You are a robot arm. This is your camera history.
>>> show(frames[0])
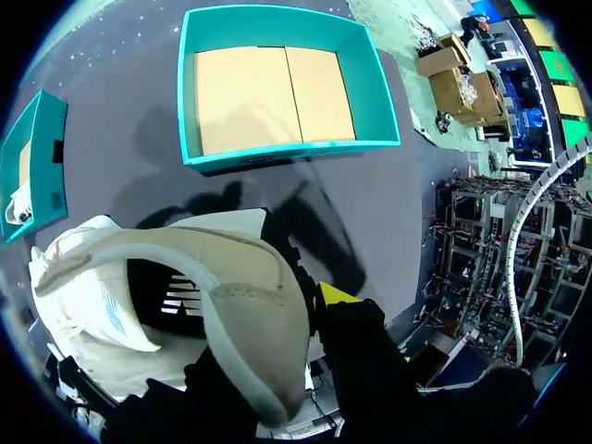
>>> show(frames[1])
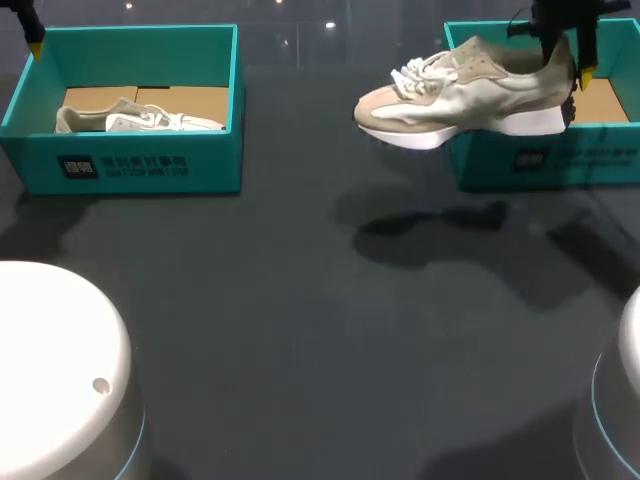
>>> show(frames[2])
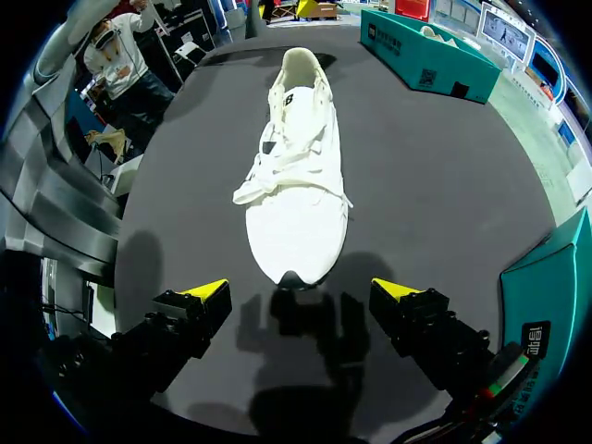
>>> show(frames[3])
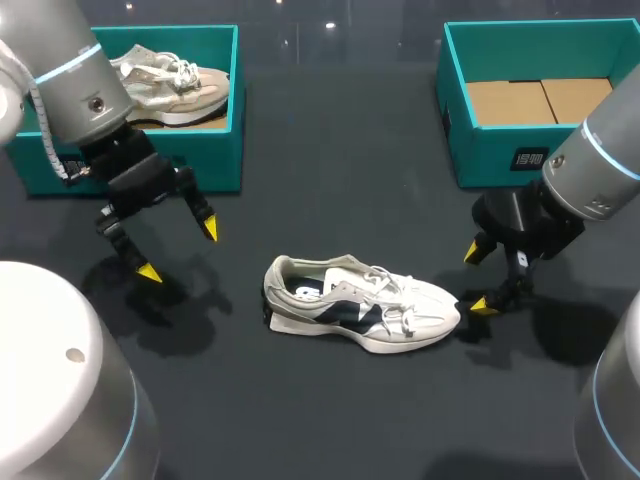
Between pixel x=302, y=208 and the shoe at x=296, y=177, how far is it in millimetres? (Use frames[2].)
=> 25 mm.
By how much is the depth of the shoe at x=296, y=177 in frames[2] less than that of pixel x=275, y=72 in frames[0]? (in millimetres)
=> 200 mm.
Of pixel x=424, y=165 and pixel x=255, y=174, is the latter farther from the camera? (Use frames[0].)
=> No.
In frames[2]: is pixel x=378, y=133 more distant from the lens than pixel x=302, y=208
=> Yes.
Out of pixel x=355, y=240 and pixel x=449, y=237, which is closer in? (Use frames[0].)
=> Pixel x=355, y=240.
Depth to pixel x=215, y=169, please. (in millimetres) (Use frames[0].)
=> 338 mm.
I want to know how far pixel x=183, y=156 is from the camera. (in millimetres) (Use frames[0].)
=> 204 mm.
